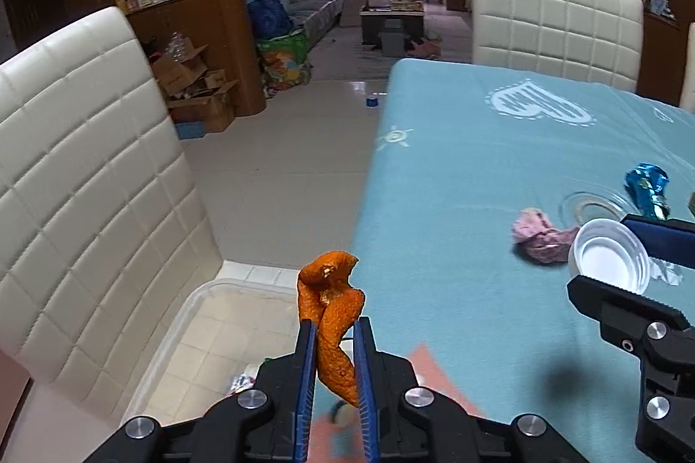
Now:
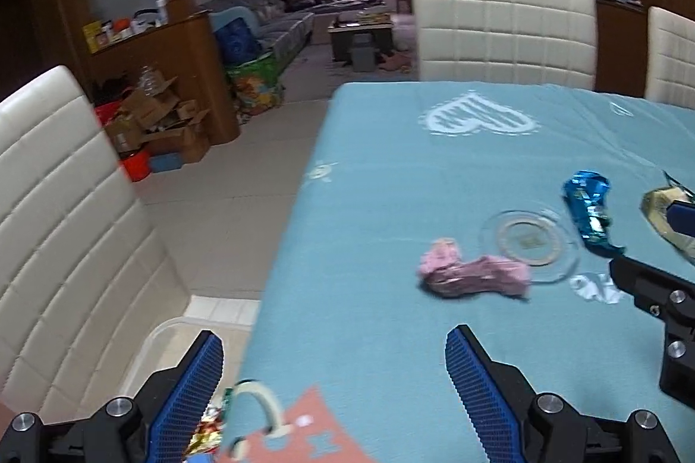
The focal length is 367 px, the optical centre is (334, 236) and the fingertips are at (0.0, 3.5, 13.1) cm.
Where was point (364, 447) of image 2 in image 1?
[481, 407]
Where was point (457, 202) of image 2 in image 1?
[534, 178]
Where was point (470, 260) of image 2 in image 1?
[564, 229]
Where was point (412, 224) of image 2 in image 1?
[495, 194]
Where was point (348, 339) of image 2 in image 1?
[451, 298]
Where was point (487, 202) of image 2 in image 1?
[560, 182]
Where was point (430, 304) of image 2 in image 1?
[525, 269]
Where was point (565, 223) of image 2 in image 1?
[630, 209]
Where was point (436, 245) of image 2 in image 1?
[525, 214]
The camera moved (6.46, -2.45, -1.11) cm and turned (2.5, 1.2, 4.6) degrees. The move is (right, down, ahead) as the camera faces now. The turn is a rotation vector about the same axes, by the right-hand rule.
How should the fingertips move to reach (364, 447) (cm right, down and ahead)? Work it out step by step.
Same point in image 1: (481, 407)
Lens distortion: too large to triangulate
Depth ≈ 17.8 cm
Right of the camera ≈ 1.7 cm
Down from the camera ≈ 11.7 cm
From the fingertips = (right, down, depth) − fingertips = (1.7, 11.7, 17.8) − (0.0, 3.5, 13.1) = (1.7, 8.2, 4.7) cm
Between the fingers? no
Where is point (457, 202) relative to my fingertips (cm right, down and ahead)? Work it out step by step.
Same point in image 1: (534, 178)
Lens distortion: too large to triangulate
Depth ≈ 32.2 cm
Right of the camera ≈ 11.3 cm
Down from the camera ≈ -3.1 cm
From the fingertips = (right, down, depth) − fingertips = (11.3, -3.1, 32.2) − (0.0, 3.5, 13.1) = (11.3, -6.6, 19.1) cm
Between the fingers? no
